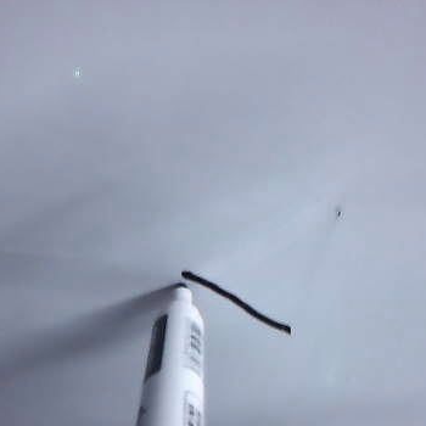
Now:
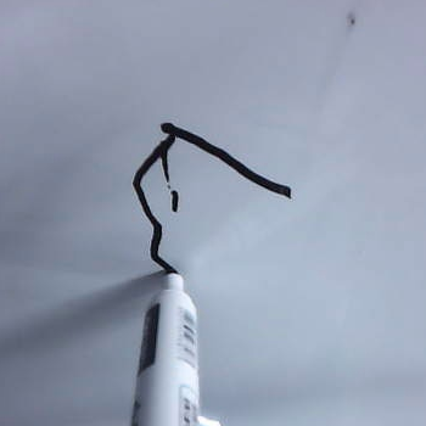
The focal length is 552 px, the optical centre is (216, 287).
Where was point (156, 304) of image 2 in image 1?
moved
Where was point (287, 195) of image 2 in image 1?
[287, 331]
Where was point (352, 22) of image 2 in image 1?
[340, 211]
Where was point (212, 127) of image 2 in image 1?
[225, 276]
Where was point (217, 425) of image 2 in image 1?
out of view
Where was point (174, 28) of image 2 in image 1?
[196, 203]
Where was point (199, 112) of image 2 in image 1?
[214, 264]
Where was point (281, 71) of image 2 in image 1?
[283, 240]
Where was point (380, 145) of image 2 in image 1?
[364, 300]
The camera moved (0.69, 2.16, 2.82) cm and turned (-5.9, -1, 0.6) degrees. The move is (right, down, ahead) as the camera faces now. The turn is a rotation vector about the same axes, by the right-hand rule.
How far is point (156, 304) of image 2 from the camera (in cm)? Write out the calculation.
Match in image 1: it moved, so can't triangulate
Depth by eye ≈ 15.5 cm
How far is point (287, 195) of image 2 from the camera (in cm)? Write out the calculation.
Match in image 1: (287, 331)
Lens distortion: small
Corrected for the turn = (287, 331) rotated by (5.9, 1, -0.6) degrees = (297, 273)
Parallax in y = 273 - 195 = 78 px
Pixels from centre = 273 - 287 = -14 px
Depth = (focal length * move down - pixels from centre * move ahead) / parallax = (552 * 2.16 - (-14) * 2.82) / 78 = (1192.32 - (-39.48)) / 78 = 1231.8 / 78 = 15.8 cm
